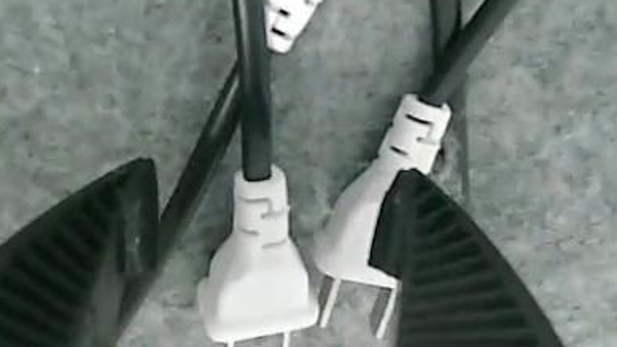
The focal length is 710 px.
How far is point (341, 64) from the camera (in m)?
0.149
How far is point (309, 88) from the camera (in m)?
0.150
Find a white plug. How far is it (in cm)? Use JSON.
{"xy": [256, 292], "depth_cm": 15.5}
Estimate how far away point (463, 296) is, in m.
0.097
